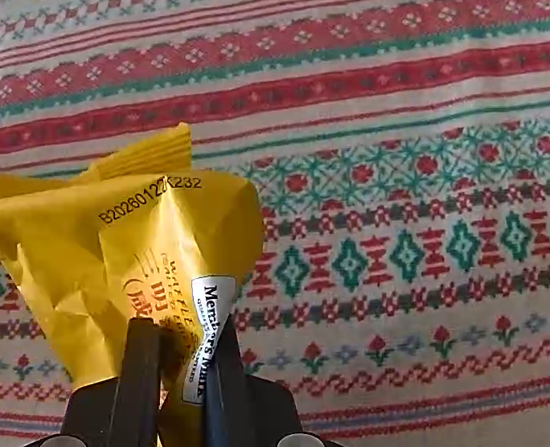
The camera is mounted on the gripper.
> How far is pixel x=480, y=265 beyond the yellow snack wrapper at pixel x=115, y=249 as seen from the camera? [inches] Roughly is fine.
3 in.
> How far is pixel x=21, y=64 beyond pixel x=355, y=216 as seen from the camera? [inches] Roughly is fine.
2 in.
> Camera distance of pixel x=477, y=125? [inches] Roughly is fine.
8 in.
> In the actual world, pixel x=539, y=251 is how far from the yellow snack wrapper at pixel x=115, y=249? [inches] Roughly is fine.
5 in.
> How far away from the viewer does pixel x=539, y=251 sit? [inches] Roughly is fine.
7 in.
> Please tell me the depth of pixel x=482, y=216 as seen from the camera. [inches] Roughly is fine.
7 in.
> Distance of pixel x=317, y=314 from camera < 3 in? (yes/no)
No.
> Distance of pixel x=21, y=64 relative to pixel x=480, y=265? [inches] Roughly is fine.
8 in.
